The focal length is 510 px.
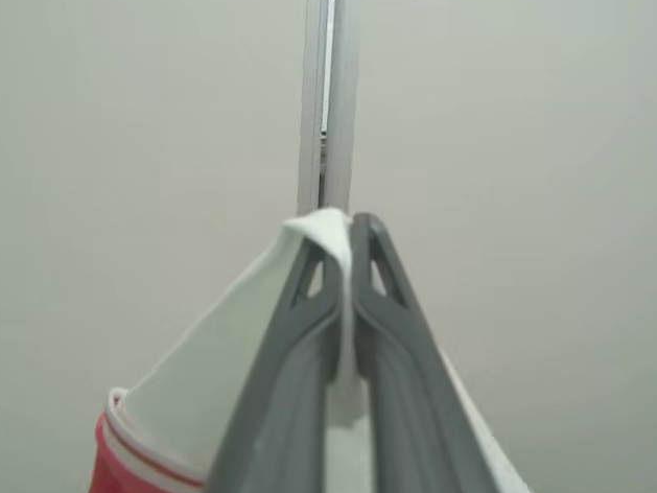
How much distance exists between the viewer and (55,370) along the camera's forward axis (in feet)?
2.091

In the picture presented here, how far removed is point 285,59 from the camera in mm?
645

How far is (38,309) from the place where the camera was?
2.029 ft

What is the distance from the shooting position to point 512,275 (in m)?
0.814

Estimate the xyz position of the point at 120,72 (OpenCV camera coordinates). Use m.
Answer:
(-0.242, -0.203, 0.593)

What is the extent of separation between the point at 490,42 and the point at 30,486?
83.7 cm

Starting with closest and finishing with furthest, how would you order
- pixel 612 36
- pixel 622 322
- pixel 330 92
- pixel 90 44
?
1. pixel 90 44
2. pixel 330 92
3. pixel 612 36
4. pixel 622 322

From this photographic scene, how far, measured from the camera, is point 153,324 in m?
0.662

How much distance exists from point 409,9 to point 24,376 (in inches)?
26.25

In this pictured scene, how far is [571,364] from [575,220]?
252 millimetres

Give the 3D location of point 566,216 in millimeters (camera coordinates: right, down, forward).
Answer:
(393, -49, 821)

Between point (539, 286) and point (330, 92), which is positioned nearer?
point (330, 92)

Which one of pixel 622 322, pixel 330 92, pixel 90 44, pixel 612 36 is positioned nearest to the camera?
pixel 90 44

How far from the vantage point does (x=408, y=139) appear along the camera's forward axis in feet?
2.342

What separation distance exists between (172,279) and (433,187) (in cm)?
37.9

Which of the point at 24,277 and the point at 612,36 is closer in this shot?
the point at 24,277

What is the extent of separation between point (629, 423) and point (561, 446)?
6.19 inches

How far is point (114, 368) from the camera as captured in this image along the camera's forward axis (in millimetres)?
658

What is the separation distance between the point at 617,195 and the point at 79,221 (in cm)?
82.0

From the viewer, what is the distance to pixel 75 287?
0.626 m

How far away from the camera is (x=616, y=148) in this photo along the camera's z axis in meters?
0.823

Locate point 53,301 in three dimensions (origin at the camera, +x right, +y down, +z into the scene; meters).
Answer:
(-0.319, 0.063, 0.622)

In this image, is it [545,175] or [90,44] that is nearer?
[90,44]
